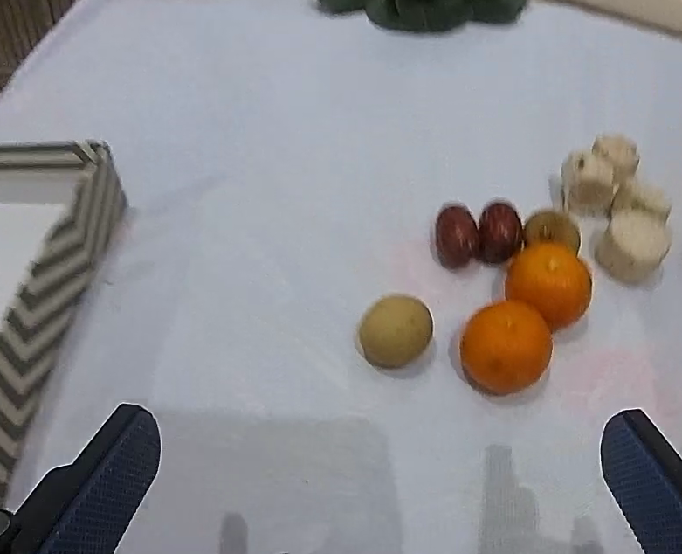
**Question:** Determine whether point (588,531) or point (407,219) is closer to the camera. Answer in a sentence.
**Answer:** Measured from the camera, the closer of point (588,531) and point (407,219) is point (588,531).

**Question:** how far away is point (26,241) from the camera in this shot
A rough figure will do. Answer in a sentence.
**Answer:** The distance between the lens and point (26,241) is 9 inches.

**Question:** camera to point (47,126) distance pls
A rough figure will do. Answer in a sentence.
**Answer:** Point (47,126) lies at roughly 12 inches from the camera.

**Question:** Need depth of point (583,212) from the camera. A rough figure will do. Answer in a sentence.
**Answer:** The depth of point (583,212) is 9 inches.

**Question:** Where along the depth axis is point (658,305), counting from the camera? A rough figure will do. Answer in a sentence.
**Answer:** Point (658,305) appears at a camera distance of 8 inches.

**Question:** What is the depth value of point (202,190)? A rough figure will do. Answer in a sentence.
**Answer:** In this image, the depth of point (202,190) is roughly 10 inches.

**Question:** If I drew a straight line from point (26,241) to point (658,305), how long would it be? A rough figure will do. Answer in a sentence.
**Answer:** The 3D distance between point (26,241) and point (658,305) comes to 11 inches.

